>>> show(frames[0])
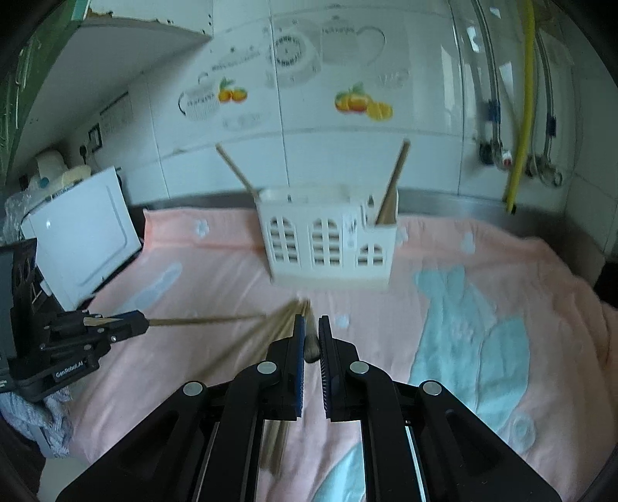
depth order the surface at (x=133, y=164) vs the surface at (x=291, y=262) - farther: The surface at (x=133, y=164).
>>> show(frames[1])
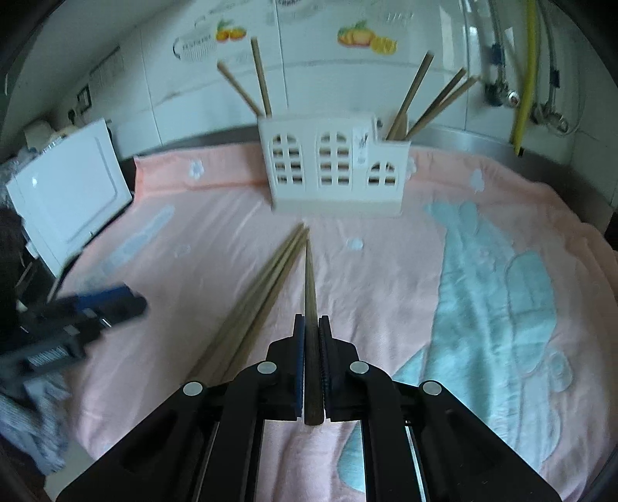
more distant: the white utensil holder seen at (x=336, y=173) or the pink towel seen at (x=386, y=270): The white utensil holder.
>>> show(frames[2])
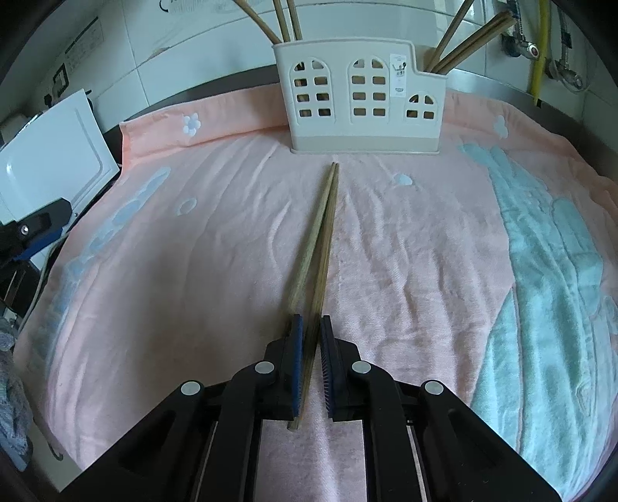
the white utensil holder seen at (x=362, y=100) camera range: 20.9cm.
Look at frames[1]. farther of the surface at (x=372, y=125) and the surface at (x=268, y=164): The surface at (x=268, y=164).
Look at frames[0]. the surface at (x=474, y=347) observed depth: 23.7cm.
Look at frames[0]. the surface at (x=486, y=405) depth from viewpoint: 16.8cm.
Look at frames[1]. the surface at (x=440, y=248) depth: 25.9cm.
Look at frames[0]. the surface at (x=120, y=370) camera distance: 23.8cm.
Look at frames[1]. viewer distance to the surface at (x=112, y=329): 20.1cm.
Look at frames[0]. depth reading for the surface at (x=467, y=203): 35.4cm.
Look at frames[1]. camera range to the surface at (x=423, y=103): 31.0cm.
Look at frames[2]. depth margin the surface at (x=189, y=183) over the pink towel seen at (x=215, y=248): 8.6cm.
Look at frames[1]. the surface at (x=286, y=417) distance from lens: 6.3cm.
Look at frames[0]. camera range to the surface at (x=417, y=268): 38.6cm.
